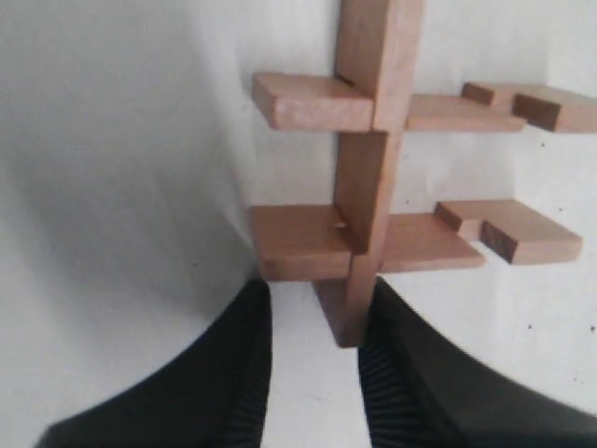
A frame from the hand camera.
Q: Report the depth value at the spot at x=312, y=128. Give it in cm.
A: 8.3 cm
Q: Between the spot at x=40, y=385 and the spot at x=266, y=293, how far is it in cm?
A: 6.8 cm
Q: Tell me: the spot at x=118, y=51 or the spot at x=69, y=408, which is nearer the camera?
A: the spot at x=118, y=51
